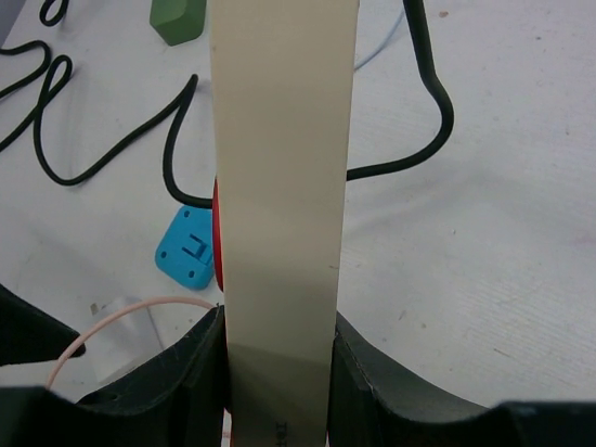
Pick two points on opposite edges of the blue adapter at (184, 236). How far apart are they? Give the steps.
True size ≈ 7.0 cm
Edges: (184, 205), (184, 286)
Size in pixels = 286 - 205 = 81 px
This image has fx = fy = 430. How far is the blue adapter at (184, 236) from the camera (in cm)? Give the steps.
Distance = focal length · true size / size in pixels = 430 · 7.0 / 81 = 37.2 cm
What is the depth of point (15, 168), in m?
0.501
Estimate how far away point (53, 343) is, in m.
0.218
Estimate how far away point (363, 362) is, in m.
0.095
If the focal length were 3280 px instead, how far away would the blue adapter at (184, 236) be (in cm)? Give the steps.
Distance = focal length · true size / size in pixels = 3280 · 7.0 / 81 = 283.5 cm
